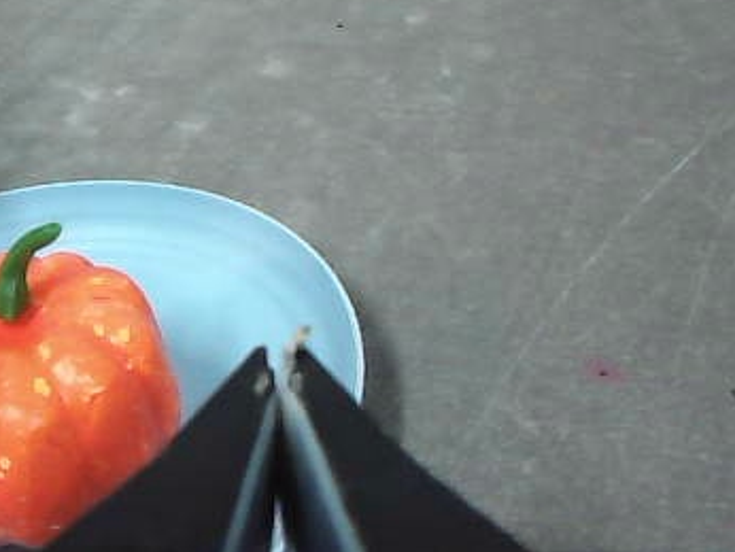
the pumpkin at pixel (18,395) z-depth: 0.221 m.
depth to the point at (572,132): 0.407 m.
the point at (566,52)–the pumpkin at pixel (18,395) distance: 0.331 m.
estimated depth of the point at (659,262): 0.340 m.
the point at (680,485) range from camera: 0.269 m.
